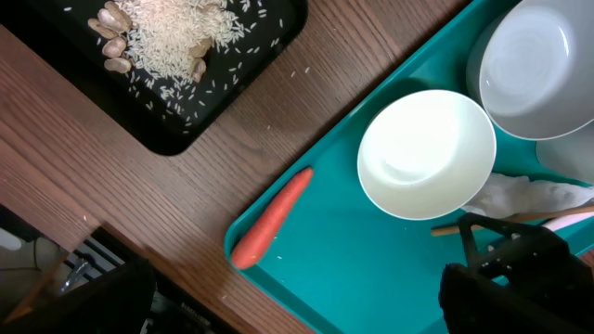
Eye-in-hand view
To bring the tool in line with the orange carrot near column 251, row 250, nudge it left.
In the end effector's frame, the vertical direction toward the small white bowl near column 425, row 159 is down.
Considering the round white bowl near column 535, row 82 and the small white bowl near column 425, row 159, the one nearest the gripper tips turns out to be the small white bowl.
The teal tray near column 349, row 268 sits 0.285 m from the gripper's fingertips.
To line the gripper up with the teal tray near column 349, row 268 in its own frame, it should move 0.061 m right and 0.194 m down.
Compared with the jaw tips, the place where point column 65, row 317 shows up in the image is lower.
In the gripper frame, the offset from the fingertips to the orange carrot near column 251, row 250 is 0.049 m left, 0.144 m down and 0.175 m forward.
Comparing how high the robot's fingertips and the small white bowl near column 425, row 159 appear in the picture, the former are lower.
